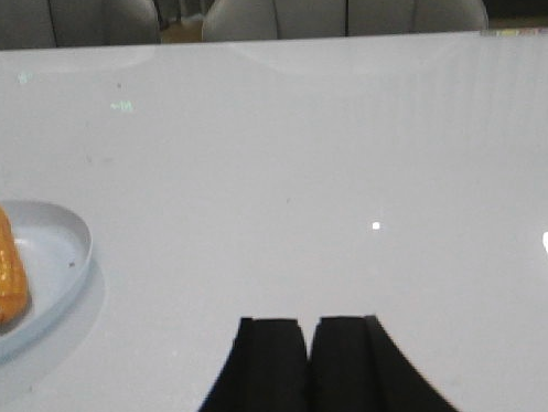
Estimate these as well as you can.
farther from lens, pixel x=304, y=167 or the plate @ x=63, y=249: pixel x=304, y=167
pixel x=479, y=316 → the plate @ x=63, y=249 length (cm): 30.1
distance camera to pixel x=479, y=316 (cm): 32.6
